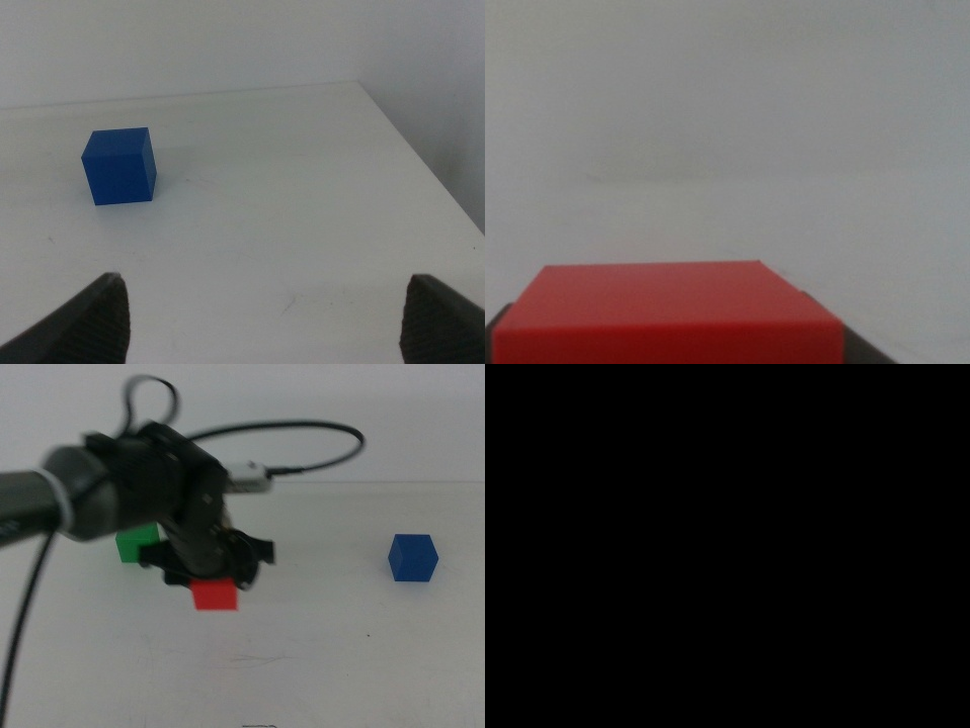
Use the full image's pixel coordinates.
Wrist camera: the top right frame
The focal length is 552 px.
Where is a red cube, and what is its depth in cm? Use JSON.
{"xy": [668, 339], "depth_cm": 9.0}
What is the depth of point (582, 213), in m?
0.20
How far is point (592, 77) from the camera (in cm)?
20.5
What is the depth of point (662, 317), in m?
0.10
